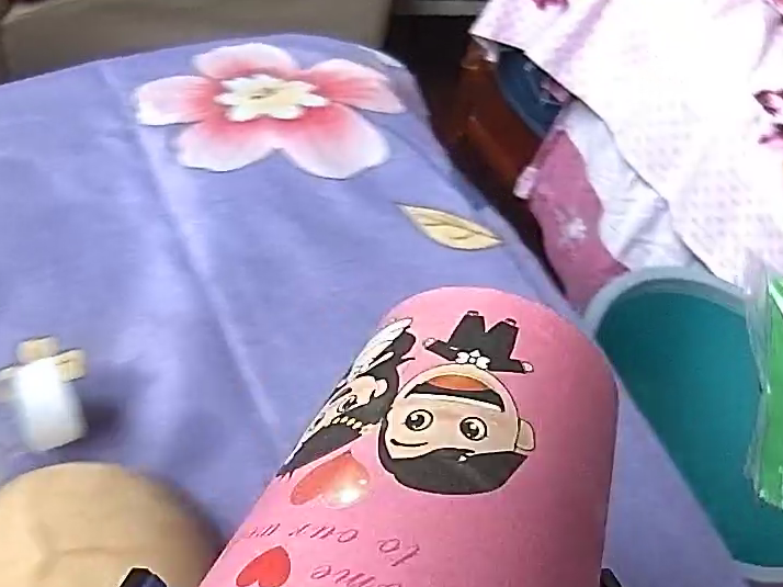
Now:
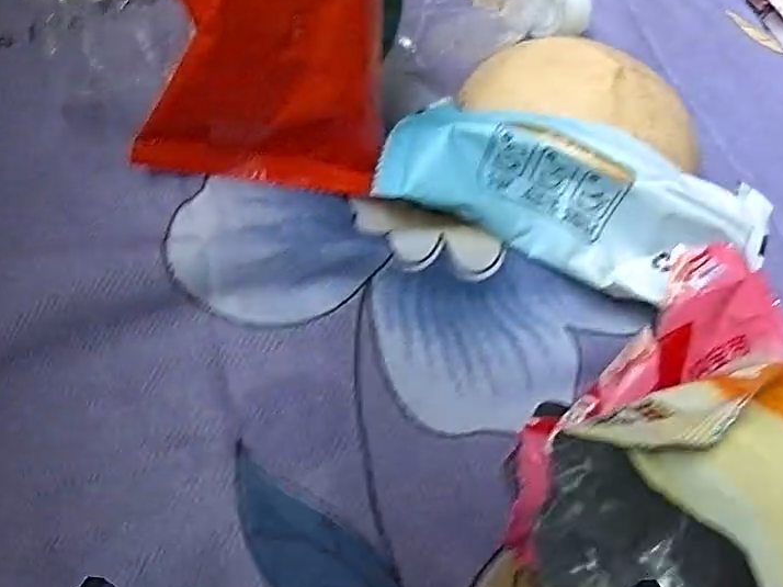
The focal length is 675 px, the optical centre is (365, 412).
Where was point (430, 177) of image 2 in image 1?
out of view
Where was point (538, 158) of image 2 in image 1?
out of view
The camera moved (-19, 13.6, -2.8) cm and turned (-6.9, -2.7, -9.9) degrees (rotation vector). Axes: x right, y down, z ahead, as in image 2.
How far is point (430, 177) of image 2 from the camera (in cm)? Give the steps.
Match in image 1: out of view, so can't triangulate
Estimated depth ≈ 19.8 cm
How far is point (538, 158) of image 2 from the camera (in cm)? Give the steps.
Match in image 1: out of view, so can't triangulate
Estimated depth ≈ 19.4 cm
